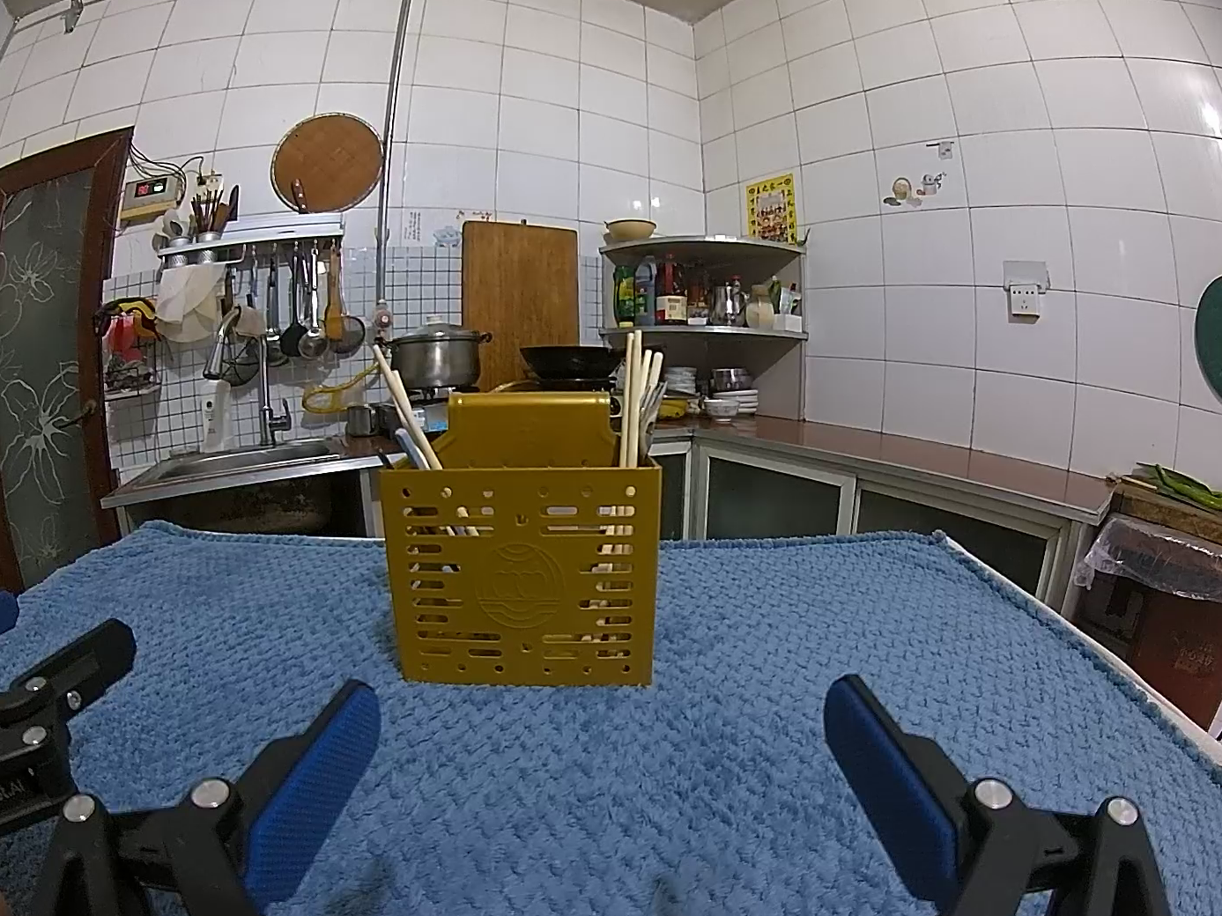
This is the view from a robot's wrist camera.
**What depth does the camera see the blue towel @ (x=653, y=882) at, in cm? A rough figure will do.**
Close to 18 cm.

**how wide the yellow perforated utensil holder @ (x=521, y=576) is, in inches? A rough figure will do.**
6 in wide.

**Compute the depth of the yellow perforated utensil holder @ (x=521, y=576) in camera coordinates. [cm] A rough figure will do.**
29 cm from the camera.

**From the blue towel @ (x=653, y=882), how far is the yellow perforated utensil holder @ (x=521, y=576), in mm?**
About 173 mm.

